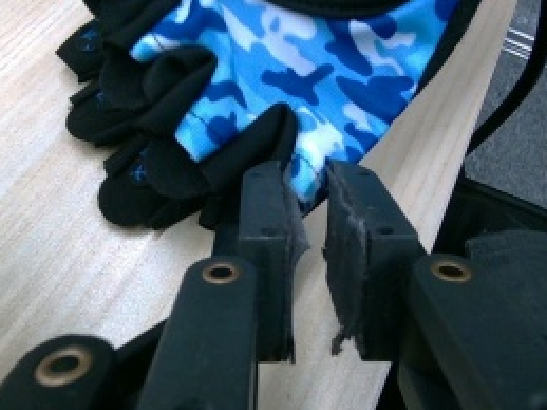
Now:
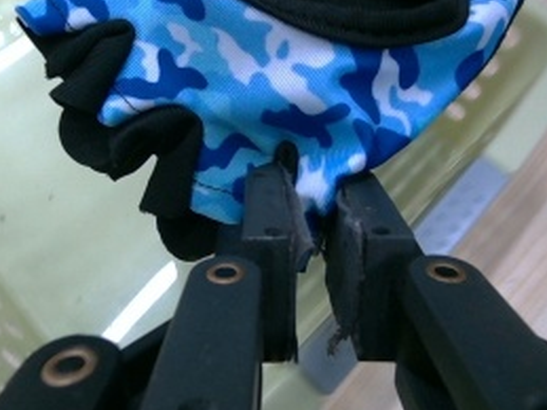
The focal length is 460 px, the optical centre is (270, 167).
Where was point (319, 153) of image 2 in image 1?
moved
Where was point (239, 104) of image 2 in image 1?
moved
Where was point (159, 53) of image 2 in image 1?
moved
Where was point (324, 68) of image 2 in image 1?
moved
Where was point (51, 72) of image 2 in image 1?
moved
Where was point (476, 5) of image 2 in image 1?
moved
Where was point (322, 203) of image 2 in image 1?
moved
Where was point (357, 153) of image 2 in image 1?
moved
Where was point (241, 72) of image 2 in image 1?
moved
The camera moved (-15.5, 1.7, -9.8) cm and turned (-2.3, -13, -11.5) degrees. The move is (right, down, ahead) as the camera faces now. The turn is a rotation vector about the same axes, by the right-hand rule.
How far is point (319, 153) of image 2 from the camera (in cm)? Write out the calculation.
In image 1: it moved, so can't triangulate
Estimated depth ~ 9.4 cm
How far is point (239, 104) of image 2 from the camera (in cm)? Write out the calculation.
In image 1: it moved, so can't triangulate
Estimated depth ~ 8.7 cm
